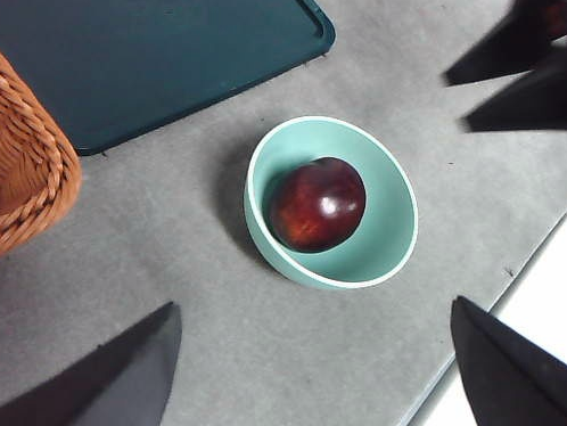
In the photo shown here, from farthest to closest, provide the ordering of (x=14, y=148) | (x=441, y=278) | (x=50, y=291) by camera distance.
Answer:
1. (x=441, y=278)
2. (x=50, y=291)
3. (x=14, y=148)

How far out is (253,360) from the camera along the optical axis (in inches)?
12.74

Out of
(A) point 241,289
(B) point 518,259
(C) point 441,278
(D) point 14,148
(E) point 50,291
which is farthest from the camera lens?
(B) point 518,259

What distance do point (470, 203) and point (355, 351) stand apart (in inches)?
7.20

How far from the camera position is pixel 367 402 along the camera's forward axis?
0.339m

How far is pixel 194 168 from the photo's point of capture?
36.4cm

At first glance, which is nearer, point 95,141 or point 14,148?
point 14,148

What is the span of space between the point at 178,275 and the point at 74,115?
0.124 metres

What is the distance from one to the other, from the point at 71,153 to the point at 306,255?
0.164 m

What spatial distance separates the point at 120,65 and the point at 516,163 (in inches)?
14.55

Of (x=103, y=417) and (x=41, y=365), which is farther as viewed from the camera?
(x=41, y=365)

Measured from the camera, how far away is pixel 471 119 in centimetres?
26.9

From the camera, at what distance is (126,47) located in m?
0.381

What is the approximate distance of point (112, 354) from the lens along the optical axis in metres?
0.099

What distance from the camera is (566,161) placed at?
527 mm

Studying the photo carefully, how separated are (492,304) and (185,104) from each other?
0.286 meters

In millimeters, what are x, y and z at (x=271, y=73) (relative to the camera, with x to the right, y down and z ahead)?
(-10, -113, 416)

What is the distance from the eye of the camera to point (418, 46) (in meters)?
0.514

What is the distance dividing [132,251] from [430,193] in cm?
24.9

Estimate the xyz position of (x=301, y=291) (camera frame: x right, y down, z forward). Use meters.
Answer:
(0.012, 0.053, 0.356)

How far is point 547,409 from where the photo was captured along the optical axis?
3.09 inches

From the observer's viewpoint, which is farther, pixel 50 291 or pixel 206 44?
pixel 206 44

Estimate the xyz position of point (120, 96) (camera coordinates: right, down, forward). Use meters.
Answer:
(-0.112, -0.081, 0.362)
